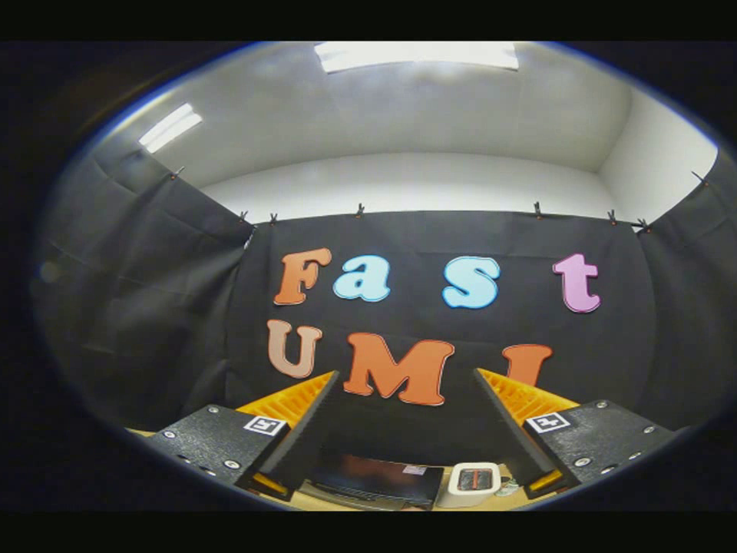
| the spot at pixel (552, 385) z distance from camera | 0.585m. |
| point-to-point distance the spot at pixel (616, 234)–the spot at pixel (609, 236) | 0.053m. |
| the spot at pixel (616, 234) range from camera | 0.689m. |
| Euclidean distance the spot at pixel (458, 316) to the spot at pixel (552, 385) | 0.441m. |
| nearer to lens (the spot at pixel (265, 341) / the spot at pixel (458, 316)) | The spot at pixel (458, 316). |
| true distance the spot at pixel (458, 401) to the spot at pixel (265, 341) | 0.870m. |
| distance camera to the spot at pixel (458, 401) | 0.677m. |
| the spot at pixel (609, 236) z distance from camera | 0.697m. |
